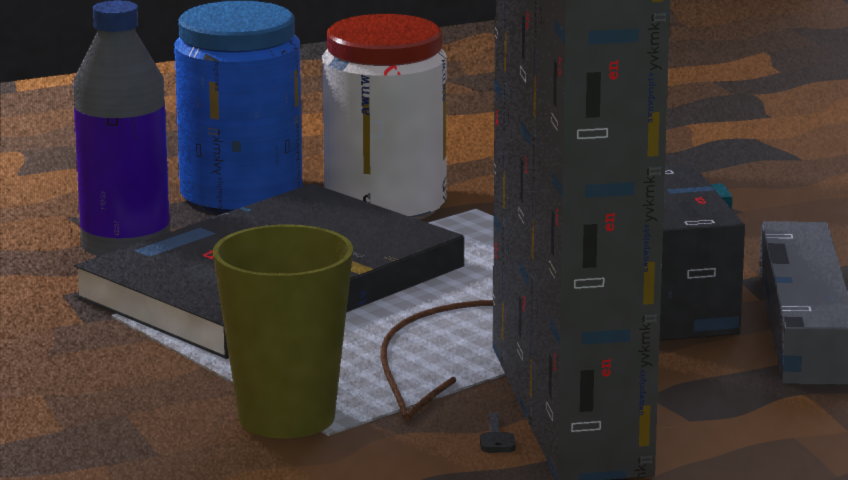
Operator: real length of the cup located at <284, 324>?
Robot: It measures roughly 0.13 metres.
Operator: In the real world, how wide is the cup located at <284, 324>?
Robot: 0.07 metres wide.
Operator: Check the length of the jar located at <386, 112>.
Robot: Best guess, 0.14 metres.
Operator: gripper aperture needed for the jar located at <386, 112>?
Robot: The jar located at <386, 112>: about 0.09 metres.
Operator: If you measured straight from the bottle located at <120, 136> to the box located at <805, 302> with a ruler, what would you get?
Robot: It comes to 0.48 metres.
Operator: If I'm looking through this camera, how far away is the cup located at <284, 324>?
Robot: About 1.55 metres.
